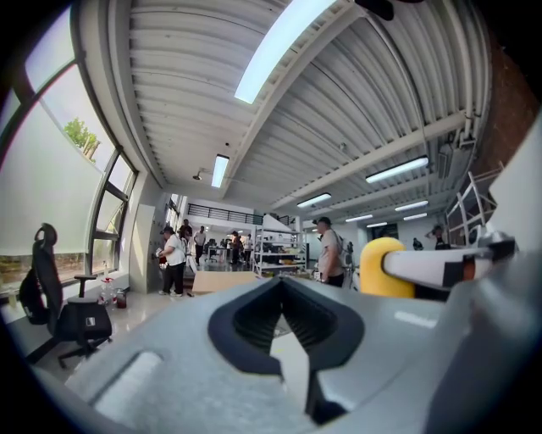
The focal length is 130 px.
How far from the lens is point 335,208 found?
4.000 meters

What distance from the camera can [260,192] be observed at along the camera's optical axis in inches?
141.91

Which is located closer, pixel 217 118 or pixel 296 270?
pixel 217 118

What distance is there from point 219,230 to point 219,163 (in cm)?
349.0

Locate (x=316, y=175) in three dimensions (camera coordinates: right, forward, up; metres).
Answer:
(0.870, 2.594, 0.896)

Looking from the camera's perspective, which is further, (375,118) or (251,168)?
(251,168)

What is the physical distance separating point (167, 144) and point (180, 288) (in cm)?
262.4

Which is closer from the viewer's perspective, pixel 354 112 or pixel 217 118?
pixel 354 112

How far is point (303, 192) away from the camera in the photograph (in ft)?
10.228

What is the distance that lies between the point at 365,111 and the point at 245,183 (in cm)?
272.6

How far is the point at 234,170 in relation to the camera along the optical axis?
2208 millimetres

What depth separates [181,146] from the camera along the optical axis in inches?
66.92

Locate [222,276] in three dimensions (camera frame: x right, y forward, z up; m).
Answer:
(-0.724, 1.560, -0.815)

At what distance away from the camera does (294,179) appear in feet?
9.242

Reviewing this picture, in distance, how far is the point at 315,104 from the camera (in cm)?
113.3

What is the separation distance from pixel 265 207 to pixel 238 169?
1967 millimetres

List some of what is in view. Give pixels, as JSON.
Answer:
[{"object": "soap", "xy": [381, 268]}]

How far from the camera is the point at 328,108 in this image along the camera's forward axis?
1.152 m
